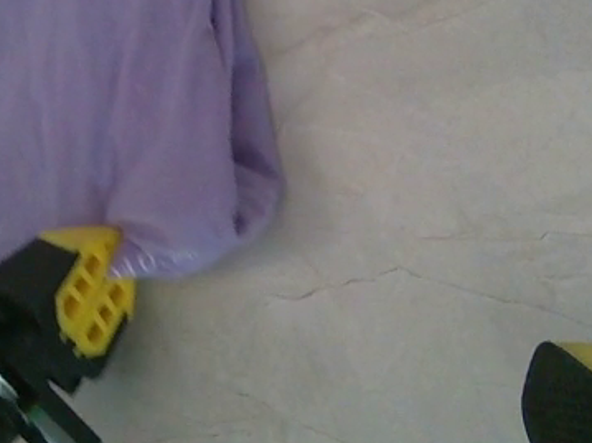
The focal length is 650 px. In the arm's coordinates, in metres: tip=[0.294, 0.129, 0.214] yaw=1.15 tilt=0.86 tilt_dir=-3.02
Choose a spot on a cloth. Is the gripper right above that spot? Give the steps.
Cloth: pixel (111, 119)
Spot straight below the gripper: (491, 326)
Offset right in the image ≈ -0.188 m
Offset up in the image ≈ 0.112 m
Image right, in the arm's axes = (cos(yaw), sin(yaw)) = (cos(1.15), sin(1.15)) = (0.408, 0.913)
Image up, in the arm's axes = (-sin(yaw), cos(yaw)) = (-0.913, 0.408)
Move = offset right × image right + offset up × image up = -0.188 × (0.408, 0.913) + 0.112 × (-0.913, 0.408) = (-0.179, -0.126) m
Target = tip + move = (0.294, 0.129) + (-0.179, -0.126) = (0.115, 0.003) m
Length of the move = √((-0.179)² + (-0.126)²) = 0.219 m
Lined up (within 0.02 m)? 0.219 ≥ 0.02, so no
